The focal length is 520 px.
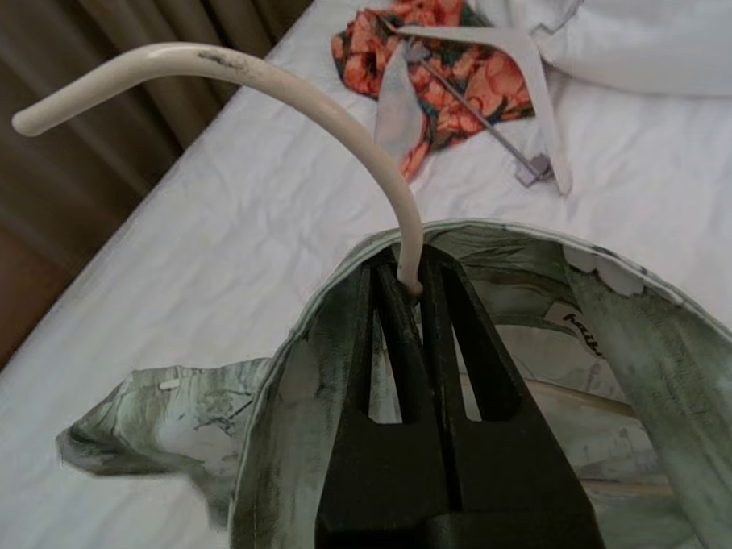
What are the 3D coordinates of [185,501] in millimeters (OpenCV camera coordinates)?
(-221, 278, 631)

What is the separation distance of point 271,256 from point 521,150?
414mm

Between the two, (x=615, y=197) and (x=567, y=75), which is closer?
(x=615, y=197)

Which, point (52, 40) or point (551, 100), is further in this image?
point (52, 40)

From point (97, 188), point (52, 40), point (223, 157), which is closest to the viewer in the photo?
point (223, 157)

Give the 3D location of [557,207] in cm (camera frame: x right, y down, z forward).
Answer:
(26.7, -9.3, 72.1)

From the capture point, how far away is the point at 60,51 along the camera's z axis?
146.0 centimetres

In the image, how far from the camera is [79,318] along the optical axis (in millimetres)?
823

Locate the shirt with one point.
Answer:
[663, 409]

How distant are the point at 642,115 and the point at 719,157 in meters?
0.124

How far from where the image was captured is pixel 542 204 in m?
0.730

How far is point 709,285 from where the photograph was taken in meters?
0.608

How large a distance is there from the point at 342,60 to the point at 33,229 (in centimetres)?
120.7

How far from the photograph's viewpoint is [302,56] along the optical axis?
3.368ft

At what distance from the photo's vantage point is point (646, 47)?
0.704 meters

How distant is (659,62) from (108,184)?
5.345ft

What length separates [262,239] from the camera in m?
0.816

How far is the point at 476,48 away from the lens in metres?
0.849
